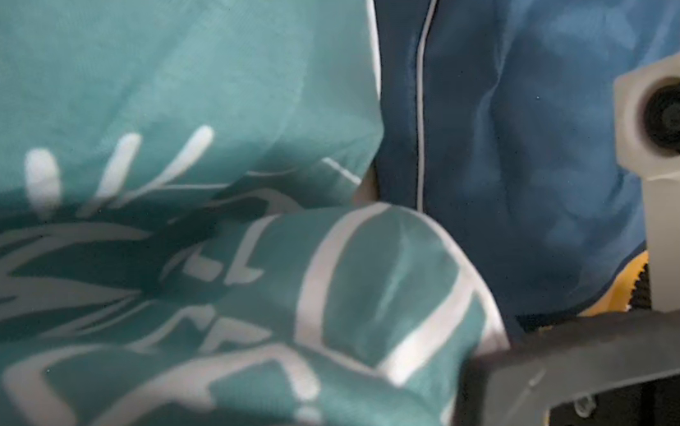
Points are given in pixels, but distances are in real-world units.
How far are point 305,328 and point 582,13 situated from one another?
0.224m

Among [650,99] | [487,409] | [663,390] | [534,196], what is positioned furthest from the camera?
[534,196]

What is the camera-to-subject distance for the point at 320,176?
0.464ft

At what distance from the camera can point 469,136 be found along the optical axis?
9.85 inches

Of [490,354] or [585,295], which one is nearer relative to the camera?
[490,354]

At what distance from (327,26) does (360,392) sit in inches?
3.21

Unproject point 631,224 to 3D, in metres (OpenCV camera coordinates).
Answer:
(0.153, 0.006, 0.265)

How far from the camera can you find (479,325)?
100 mm

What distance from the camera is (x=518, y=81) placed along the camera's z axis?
9.65 inches

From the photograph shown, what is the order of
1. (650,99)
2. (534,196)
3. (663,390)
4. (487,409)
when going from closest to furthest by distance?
(487,409) < (663,390) < (650,99) < (534,196)

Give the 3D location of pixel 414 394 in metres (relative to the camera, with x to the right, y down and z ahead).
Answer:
(0.013, 0.028, 0.090)

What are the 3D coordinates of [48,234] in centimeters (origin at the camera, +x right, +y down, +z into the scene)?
(-4.7, 0.3, 10.4)

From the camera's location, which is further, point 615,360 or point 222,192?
point 222,192

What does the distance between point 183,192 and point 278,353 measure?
0.153 ft

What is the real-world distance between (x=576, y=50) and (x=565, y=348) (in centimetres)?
18.9

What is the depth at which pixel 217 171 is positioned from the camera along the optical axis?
120 millimetres

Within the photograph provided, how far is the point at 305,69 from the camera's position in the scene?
0.411ft

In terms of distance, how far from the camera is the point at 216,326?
0.091 m

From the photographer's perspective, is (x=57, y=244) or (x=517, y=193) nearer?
(x=57, y=244)

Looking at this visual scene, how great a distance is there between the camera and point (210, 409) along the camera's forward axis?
0.082m

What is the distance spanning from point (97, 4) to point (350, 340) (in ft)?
0.198

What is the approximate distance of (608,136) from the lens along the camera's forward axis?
25.2cm

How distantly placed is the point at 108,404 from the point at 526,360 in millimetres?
65
